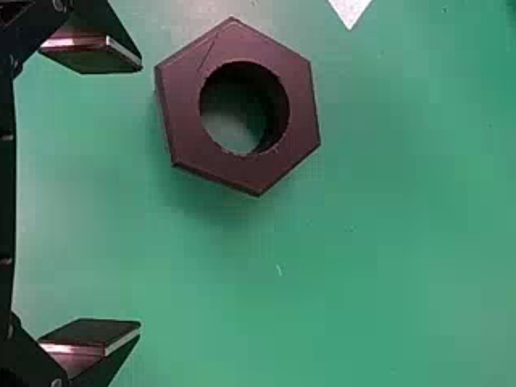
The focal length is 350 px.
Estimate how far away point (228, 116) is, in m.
0.241
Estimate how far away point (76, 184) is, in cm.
21.1
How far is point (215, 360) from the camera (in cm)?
24.8
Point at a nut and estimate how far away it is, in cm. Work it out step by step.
Position in the image: (234, 52)
Edge pixels: (222, 23), (258, 195)
Apparent size = sqrt((258 - 222)^2 + (195 - 23)^2) = 176 px
True size: about 9.6 cm
Distance = focal length * true size / apparent size = 350 * 9.6 / 176 = 19.1 cm
